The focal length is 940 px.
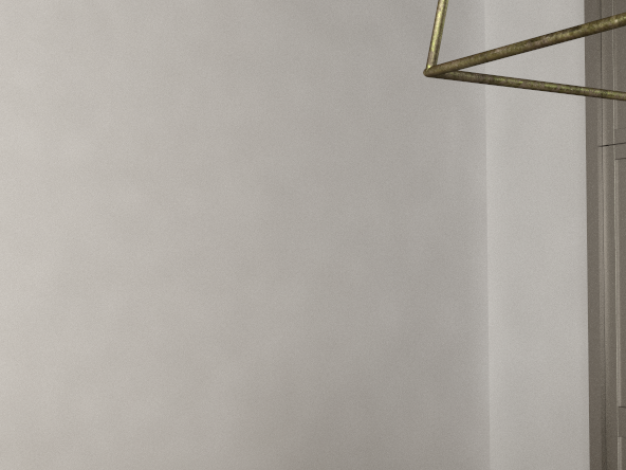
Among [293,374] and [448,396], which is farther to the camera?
[448,396]

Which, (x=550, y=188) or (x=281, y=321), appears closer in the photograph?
(x=281, y=321)

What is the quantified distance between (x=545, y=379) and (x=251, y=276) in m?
1.29

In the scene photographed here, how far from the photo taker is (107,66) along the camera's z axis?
10.3 ft

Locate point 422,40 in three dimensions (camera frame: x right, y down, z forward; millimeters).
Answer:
(451, -800, 3893)

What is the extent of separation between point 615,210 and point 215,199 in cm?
137

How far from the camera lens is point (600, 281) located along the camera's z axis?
2.88m

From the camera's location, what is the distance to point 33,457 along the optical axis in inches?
117

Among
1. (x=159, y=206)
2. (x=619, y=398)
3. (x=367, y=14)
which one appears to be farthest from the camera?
(x=367, y=14)

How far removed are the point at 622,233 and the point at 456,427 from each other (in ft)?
4.60

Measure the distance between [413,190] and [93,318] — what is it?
4.72 ft

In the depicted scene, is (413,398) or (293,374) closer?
(293,374)

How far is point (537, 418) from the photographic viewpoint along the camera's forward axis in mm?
3803

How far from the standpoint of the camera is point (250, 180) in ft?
11.3

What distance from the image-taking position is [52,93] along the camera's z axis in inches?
120

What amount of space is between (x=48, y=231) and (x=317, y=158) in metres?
1.08

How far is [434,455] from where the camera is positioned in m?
3.87

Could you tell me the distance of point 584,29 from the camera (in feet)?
1.65

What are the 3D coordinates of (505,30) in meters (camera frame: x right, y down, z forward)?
(0.81, -0.86, 3.98)

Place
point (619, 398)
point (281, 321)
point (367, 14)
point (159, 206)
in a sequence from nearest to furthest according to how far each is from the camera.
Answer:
point (619, 398)
point (159, 206)
point (281, 321)
point (367, 14)

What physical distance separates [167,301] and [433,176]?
1.29 metres

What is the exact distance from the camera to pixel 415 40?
3.87 metres

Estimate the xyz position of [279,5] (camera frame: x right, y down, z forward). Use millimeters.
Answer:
(-125, -855, 3527)
